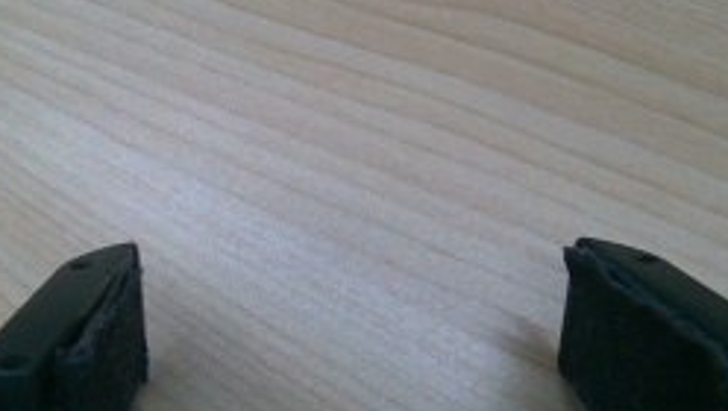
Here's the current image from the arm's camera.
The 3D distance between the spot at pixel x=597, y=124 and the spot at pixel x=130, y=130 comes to 10 centimetres.
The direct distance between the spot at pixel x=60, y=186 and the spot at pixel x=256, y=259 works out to 4 centimetres.
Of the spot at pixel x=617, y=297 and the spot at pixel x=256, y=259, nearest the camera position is the spot at pixel x=617, y=297.
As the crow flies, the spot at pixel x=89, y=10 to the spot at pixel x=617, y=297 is 13 centimetres.
